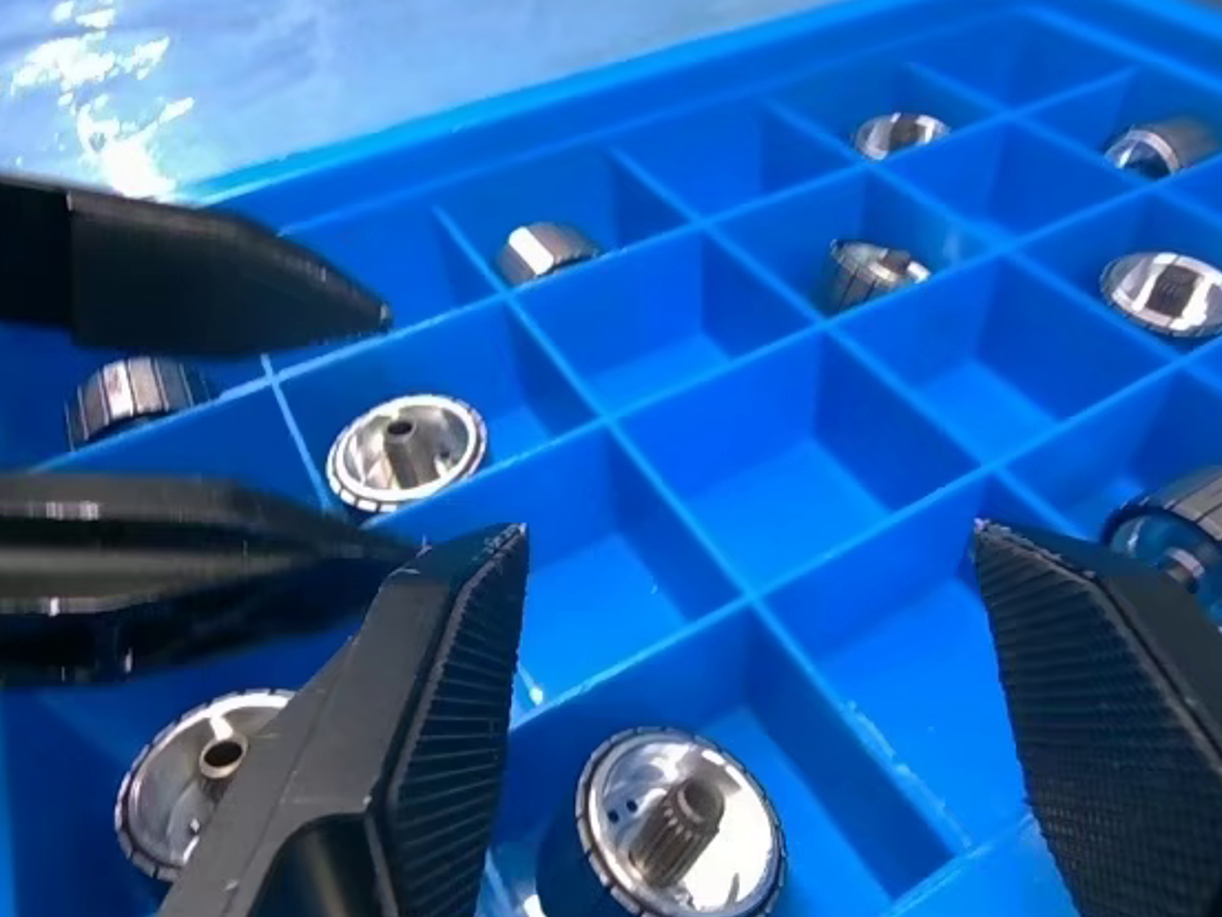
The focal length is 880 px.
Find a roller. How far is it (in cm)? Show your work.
Position in the image: (682, 829)
Edges: (539, 856), (784, 856)
Apparent size = 784 - 539 = 245 px
True size ≈ 3.7 cm
Depth = focal length · true size / apparent size = 880 · 3.7 / 245 = 13.3 cm
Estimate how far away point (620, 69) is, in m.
0.237
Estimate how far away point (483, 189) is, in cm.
22.8
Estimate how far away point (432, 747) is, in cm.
6.8
